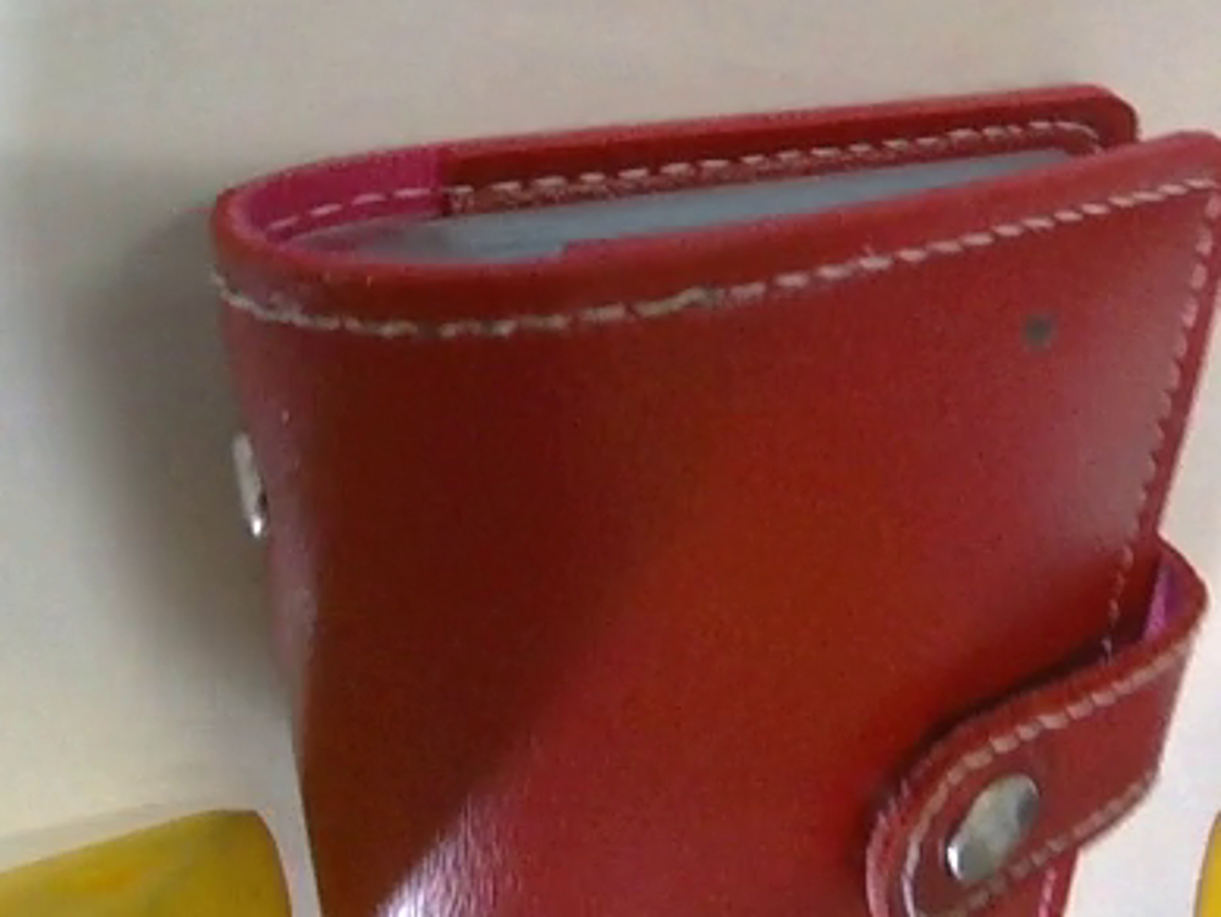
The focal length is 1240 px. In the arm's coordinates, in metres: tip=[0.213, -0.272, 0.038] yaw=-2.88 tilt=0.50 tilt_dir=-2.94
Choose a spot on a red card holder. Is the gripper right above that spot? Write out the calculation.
Red card holder: at (720, 604)
Going straight down, the gripper lands at: (740, 872)
Gap right in the image ≈ -0.002 m
Gap up in the image ≈ 0.026 m
Image right, in the arm's axes = (cos(yaw), sin(yaw)) = (cos(-2.88), sin(-2.88)) = (-0.966, -0.259)
Image up, in the arm's axes = (-sin(yaw), cos(yaw)) = (0.259, -0.966)
Move = gap right × image right + gap up × image up = -0.002 × (-0.966, -0.259) + 0.026 × (0.259, -0.966) = (0.009, -0.025) m
New position = tip + move = (0.213, -0.272) + (0.009, -0.025) = (0.222, -0.297) m
Distance to move = √(0.009² + (-0.025)²) = 0.027 m
Lined up (within 0.02 m)? 0.027 ≥ 0.02, so no
